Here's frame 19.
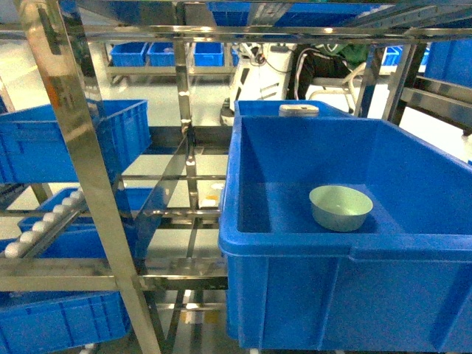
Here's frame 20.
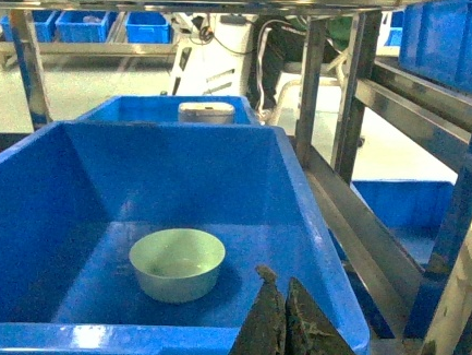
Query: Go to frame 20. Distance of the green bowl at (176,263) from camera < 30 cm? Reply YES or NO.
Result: NO
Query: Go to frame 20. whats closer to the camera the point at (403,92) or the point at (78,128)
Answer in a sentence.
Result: It looks like the point at (78,128) is nearer.
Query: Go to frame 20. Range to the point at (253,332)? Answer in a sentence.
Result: The depth is 7.7 cm.
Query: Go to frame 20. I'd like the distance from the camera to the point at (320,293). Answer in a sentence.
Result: It's about 30.6 cm away.
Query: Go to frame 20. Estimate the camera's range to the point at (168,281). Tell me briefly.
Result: Depth: 49.8 cm.
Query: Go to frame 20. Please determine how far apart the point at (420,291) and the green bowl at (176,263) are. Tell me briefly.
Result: Roughly 31.1 cm.
